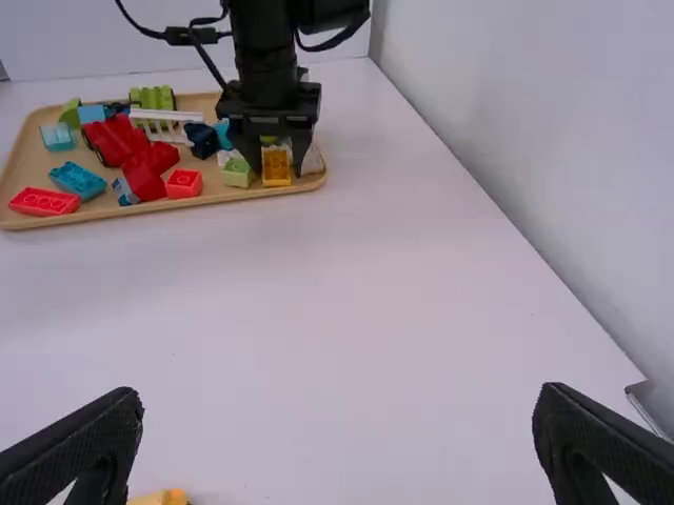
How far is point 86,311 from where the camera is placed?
1.222 feet

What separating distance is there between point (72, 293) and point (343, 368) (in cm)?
26.5

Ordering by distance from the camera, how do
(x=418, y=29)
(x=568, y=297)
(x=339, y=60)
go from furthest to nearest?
(x=339, y=60) > (x=418, y=29) > (x=568, y=297)

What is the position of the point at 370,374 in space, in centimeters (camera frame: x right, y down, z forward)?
(2.7, 9.8, 34.7)

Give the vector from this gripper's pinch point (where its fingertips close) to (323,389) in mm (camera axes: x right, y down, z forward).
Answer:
(-13, 73, 240)

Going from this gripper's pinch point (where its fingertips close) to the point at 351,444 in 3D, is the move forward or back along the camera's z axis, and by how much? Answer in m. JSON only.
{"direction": "forward", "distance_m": 0.211}

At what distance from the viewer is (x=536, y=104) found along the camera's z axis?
0.464 meters

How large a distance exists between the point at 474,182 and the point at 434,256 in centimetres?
16.0

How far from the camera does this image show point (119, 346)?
35.1 cm

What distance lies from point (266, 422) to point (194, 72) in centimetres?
65.4

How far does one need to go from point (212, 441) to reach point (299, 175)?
32.3 cm

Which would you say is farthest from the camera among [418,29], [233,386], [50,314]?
[418,29]

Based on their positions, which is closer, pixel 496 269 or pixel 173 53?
pixel 496 269

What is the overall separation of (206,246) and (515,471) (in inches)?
13.62

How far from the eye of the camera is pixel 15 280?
39.2 cm

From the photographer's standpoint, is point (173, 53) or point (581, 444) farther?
point (173, 53)

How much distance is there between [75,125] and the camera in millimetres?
568

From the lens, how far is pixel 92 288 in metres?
0.391

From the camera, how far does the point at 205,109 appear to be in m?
0.630

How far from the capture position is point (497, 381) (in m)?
0.349

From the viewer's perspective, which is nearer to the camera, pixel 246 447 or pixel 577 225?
pixel 246 447

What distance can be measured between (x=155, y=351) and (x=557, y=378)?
0.347m

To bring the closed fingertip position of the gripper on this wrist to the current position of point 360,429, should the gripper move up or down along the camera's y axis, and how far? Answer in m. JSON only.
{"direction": "down", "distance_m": 0.097}

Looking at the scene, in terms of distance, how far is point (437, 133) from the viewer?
0.671m

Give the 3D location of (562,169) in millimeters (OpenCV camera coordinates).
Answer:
(242, -95, 443)

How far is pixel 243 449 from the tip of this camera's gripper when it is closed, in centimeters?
24.1

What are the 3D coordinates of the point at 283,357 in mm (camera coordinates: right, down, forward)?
(-47, 85, 354)
